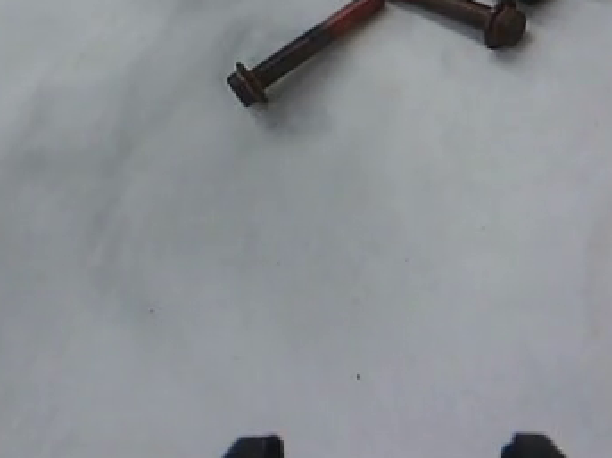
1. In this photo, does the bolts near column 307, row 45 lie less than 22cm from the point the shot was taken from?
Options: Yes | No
No
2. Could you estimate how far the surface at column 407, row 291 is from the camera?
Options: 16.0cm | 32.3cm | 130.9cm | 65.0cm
32.3cm
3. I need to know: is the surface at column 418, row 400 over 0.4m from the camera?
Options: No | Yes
No
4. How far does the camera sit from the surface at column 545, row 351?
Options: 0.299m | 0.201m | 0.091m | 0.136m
0.299m
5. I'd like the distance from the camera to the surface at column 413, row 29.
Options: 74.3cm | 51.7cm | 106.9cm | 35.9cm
35.9cm
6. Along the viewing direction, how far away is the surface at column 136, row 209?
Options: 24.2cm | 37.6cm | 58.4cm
37.6cm
